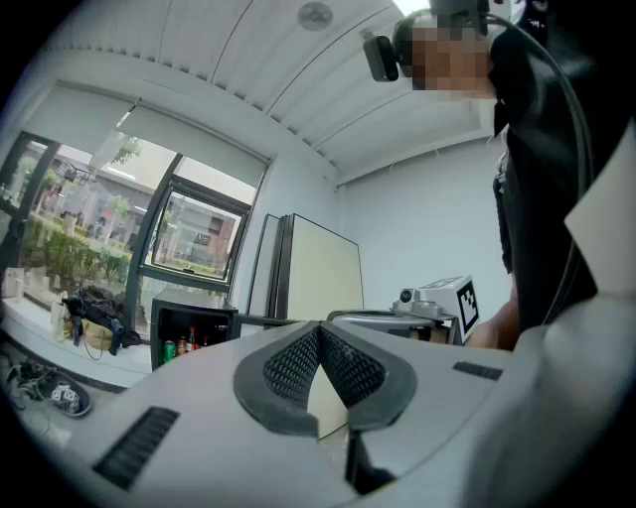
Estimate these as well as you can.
Could you check if the small black fridge is closer to the camera than 0.3 m? True or false? If it isn't there, say 'N/A'.
false
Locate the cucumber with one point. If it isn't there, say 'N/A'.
N/A
Is it more than 0.7 m from the camera to pixel (235, 173)? True or false?
true
